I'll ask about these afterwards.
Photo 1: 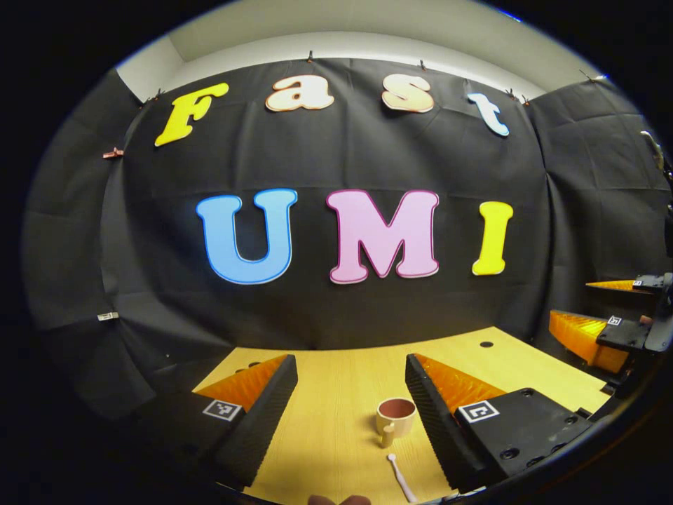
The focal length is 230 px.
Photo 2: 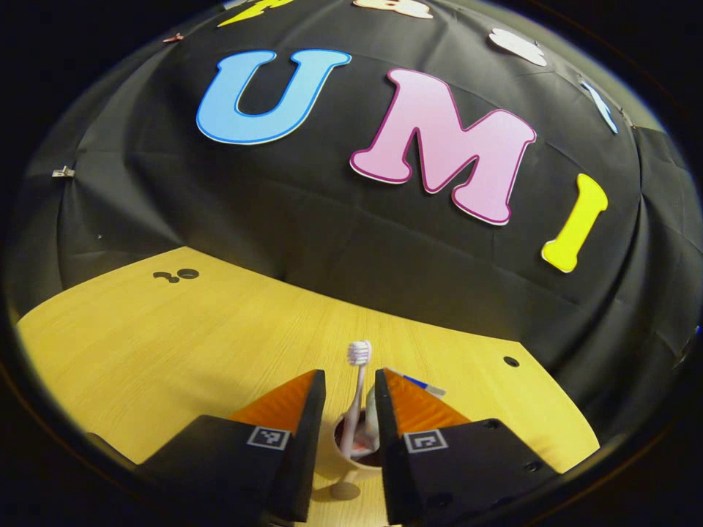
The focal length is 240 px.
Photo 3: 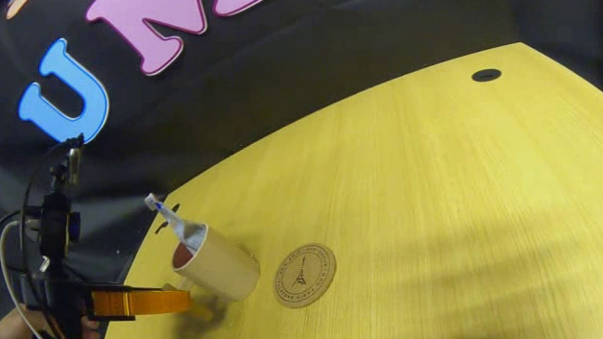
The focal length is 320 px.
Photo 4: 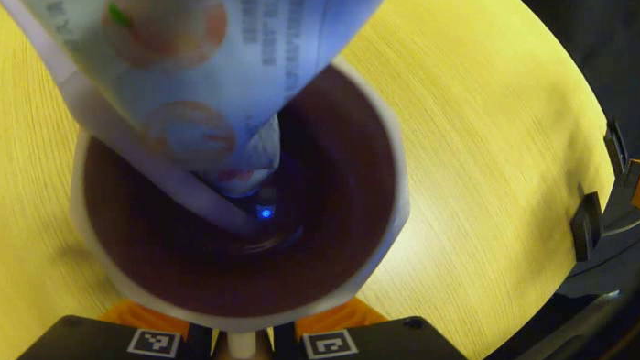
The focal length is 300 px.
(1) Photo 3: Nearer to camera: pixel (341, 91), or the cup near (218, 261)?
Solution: The cup near (218, 261), it seems.
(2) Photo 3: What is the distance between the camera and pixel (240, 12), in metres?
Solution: About 0.515m from the camera.
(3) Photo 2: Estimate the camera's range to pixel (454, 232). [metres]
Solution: It's 0.430m away.
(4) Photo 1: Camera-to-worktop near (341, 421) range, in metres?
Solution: The camera is 0.378m from the worktop near (341, 421).
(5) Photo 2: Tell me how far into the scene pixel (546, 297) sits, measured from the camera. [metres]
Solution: I'd estimate 0.459m.
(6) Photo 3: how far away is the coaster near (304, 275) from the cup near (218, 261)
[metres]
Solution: Just about 0.109m.
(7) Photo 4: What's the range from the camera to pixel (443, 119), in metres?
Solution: Looks like 0.208m.
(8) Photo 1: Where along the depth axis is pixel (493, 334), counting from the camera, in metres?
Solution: Estimated at 0.685m.
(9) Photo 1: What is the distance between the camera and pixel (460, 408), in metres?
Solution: 0.060m.
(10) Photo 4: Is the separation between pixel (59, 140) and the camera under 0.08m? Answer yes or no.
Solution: no
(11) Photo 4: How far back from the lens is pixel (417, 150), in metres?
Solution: Its depth is about 0.198m.
